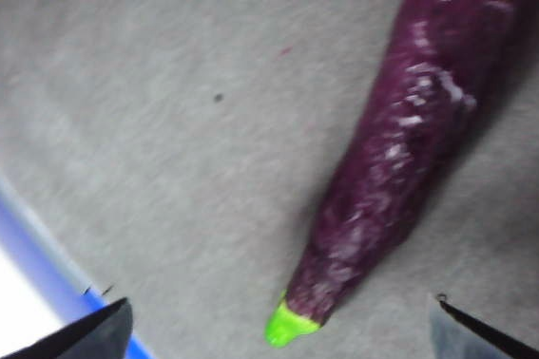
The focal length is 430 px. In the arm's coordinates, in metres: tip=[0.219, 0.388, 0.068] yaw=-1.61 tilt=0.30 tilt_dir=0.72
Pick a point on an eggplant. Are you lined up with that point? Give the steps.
Eggplant: at (445, 45)
Going straight down, the gripper lands at: (301, 281)
Gap right in the image ≈ 0.044 m
Gap up in the image ≈ 0.080 m
Image right, in the arm's axes = (cos(yaw), sin(yaw)) = (cos(-1.61), sin(-1.61)) = (-0.039, -0.999)
Image up, in the arm's axes = (-sin(yaw), cos(yaw)) = (0.999, -0.039)
Move = gap right * image right + gap up * image up = 0.044 * (-0.039, -0.999) + 0.080 * (0.999, -0.039) = (0.078, -0.047) m
Target = tip + move = (0.219, 0.388) + (0.078, -0.047) = (0.297, 0.341) m
Distance to move = sqrt(0.078^2 + (-0.047)^2) = 0.091 m
Lined up (within 0.02 m)? 0.091 >= 0.02, so no
